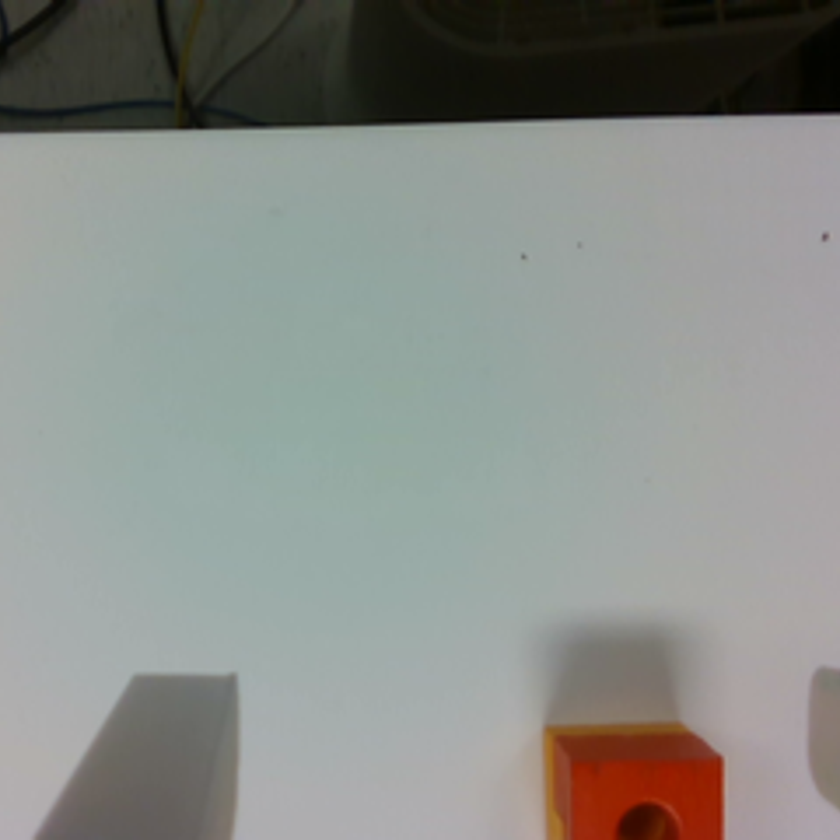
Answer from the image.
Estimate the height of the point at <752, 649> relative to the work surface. approximately 0.0 in
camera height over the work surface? approximately 12.1 in
